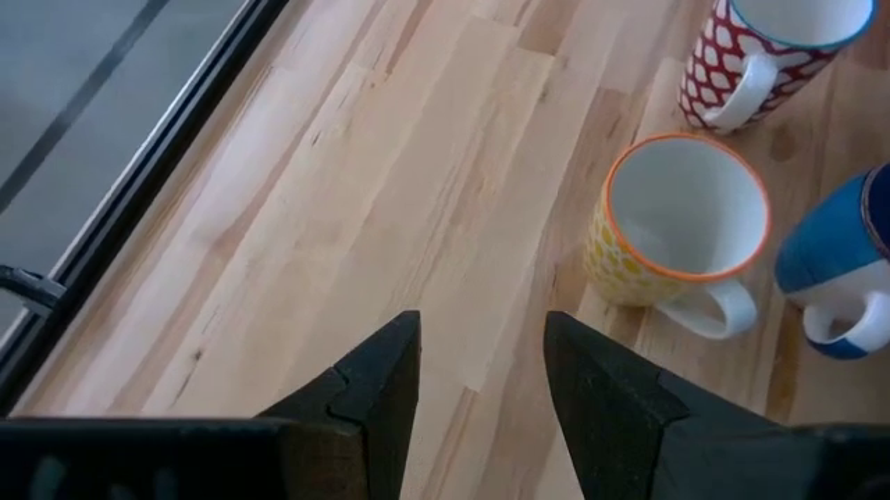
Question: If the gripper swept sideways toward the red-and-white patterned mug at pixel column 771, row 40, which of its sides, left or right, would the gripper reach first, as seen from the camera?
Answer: left

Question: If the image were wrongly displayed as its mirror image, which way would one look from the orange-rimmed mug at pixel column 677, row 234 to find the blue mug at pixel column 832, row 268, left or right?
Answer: left

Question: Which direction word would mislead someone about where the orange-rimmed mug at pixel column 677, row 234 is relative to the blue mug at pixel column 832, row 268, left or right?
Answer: right

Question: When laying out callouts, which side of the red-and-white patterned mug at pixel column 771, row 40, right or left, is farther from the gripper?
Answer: right

